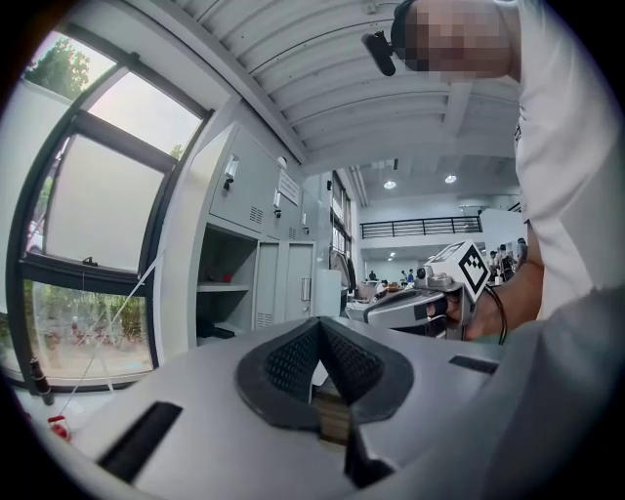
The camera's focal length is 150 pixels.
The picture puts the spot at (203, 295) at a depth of 0.721 metres.
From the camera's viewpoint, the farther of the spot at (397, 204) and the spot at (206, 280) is the spot at (397, 204).
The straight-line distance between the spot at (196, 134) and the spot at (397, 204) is 6.968 metres.
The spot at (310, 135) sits 1.650 metres from the camera.
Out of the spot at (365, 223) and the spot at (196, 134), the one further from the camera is the spot at (365, 223).
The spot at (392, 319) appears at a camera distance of 0.164 metres.
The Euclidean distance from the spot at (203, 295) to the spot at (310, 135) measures 2.066 metres.
